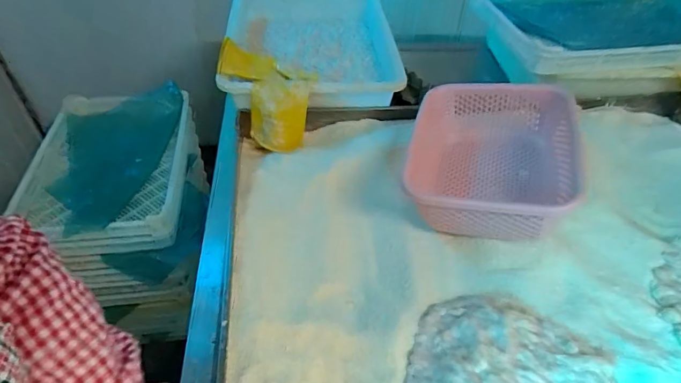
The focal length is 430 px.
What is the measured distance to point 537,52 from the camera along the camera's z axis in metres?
0.822

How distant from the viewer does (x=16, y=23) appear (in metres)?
1.502

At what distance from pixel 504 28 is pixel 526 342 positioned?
28.79 inches

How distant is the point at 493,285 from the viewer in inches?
23.21

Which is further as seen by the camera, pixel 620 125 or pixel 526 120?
pixel 620 125

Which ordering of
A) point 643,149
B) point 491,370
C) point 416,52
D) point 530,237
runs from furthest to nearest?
point 416,52 → point 643,149 → point 530,237 → point 491,370

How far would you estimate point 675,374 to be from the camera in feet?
1.632

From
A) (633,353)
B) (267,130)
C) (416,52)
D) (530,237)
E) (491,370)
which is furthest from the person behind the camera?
(416,52)

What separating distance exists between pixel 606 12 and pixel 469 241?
79.5 cm

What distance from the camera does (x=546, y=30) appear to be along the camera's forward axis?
1048 mm

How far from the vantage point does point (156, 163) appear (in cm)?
104.3

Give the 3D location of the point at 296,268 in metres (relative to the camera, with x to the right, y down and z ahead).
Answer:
(-0.064, 0.110, 0.616)

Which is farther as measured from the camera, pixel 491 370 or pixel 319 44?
pixel 319 44

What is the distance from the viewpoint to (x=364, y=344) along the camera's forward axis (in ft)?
1.748

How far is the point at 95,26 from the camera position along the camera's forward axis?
1426 millimetres

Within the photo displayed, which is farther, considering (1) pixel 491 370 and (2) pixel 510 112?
(2) pixel 510 112

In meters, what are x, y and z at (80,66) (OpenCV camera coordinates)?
(-0.925, -0.443, 1.525)

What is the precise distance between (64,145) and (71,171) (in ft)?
0.276

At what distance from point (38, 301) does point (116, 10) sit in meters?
1.358

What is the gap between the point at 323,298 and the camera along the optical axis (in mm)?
587

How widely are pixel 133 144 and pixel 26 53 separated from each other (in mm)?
849

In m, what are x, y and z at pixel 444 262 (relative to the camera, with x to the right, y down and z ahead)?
(0.151, 0.103, 0.621)

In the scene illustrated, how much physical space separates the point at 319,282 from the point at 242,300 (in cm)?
10.9
